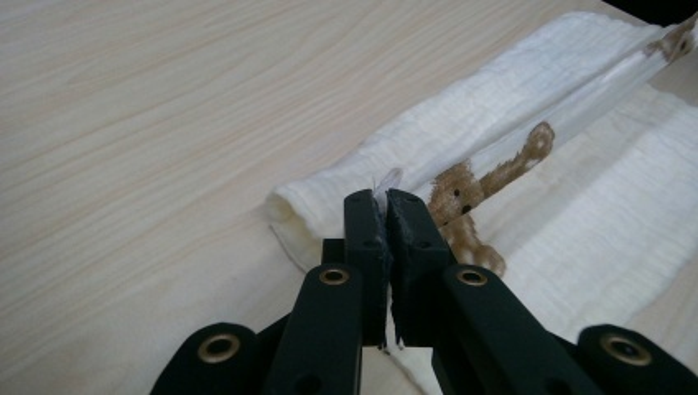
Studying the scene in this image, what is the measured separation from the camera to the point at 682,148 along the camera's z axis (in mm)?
235

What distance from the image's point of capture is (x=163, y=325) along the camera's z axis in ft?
0.513

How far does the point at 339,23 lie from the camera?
284 millimetres

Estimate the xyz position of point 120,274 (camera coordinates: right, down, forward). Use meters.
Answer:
(-0.107, 0.037, 0.167)

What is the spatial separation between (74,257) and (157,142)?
0.247 ft

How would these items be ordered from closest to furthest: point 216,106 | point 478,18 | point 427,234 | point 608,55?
1. point 427,234
2. point 216,106
3. point 608,55
4. point 478,18

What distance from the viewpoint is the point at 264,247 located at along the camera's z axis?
0.586 feet

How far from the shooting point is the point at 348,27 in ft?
0.926

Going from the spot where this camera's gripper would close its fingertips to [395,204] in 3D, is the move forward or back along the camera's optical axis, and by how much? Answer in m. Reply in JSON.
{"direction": "back", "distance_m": 0.018}

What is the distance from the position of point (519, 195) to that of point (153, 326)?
20.0 cm

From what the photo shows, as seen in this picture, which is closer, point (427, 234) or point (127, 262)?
point (427, 234)

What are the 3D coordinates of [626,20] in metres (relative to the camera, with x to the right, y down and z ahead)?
(0.252, -0.159, 0.319)

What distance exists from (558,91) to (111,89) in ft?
0.971

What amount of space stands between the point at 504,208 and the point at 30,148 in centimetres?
27.1

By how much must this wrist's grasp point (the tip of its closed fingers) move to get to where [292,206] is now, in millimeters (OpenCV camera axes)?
(-38, -2, 62)

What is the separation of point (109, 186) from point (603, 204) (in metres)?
0.278

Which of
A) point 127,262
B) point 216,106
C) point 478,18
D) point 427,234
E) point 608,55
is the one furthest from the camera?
point 478,18

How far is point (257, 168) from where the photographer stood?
0.204 meters

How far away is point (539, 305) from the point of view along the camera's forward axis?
0.563 ft

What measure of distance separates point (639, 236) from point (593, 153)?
59 mm

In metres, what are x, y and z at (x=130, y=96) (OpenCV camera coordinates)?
(-0.139, -0.065, 0.227)

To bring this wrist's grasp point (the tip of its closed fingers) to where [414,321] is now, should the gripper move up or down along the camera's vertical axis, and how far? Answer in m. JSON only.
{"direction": "down", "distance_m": 0.021}

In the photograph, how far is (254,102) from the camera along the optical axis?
0.231 m

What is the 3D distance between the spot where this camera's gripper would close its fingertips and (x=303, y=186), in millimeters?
76

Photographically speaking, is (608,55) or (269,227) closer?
(269,227)

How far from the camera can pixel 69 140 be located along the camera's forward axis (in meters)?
0.205
